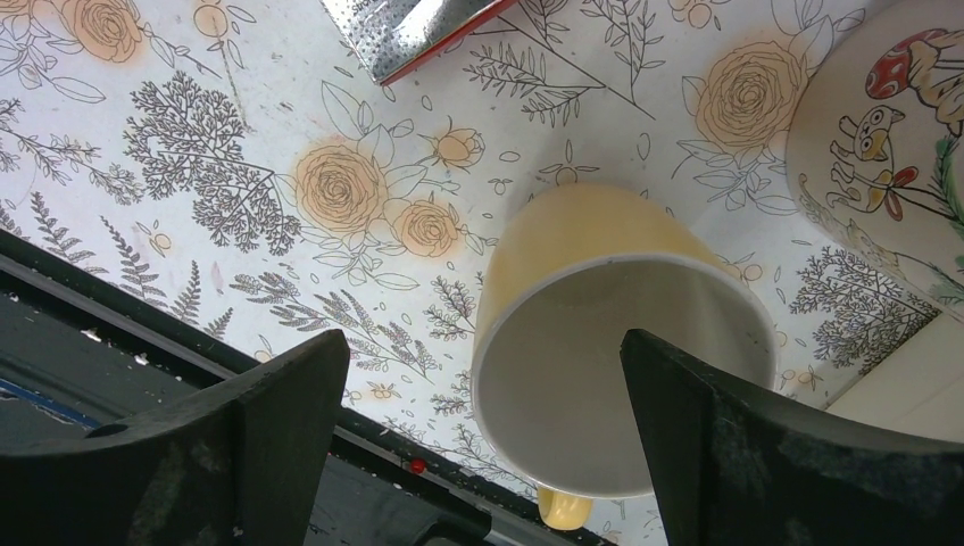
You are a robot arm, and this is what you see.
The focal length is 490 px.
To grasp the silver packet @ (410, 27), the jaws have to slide left.
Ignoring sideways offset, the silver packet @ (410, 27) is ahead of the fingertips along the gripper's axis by 0.070 m.
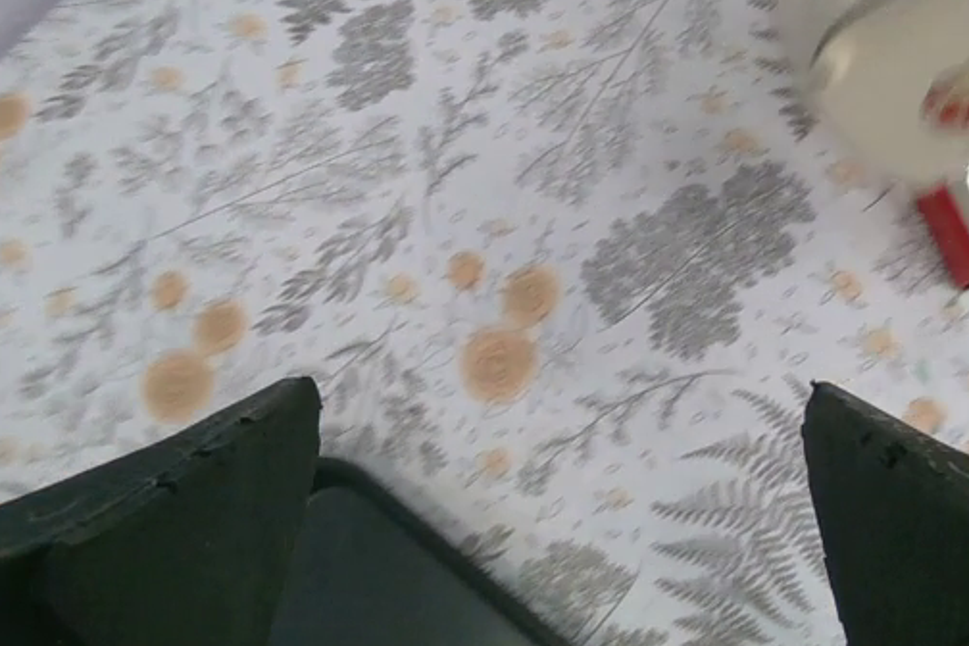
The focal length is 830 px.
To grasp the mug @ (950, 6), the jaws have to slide right.
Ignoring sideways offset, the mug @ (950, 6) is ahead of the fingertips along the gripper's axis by 0.138 m.
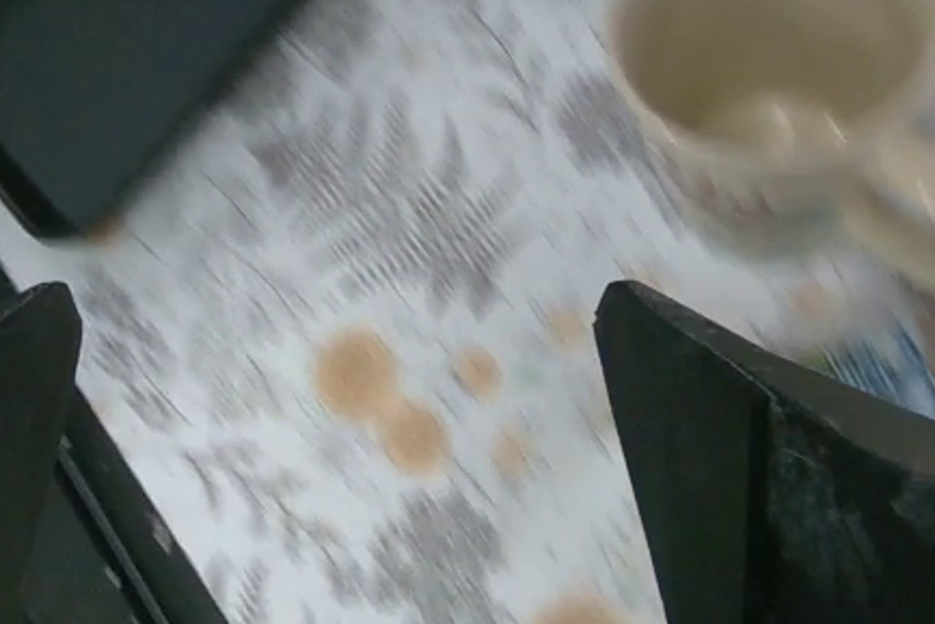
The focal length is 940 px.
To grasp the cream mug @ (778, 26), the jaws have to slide right.
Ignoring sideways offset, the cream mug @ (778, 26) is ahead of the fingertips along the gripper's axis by 0.171 m.
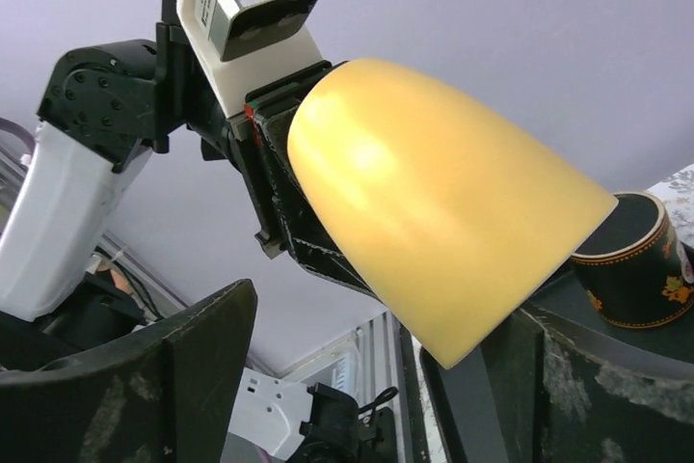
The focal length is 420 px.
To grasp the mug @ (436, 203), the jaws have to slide right.
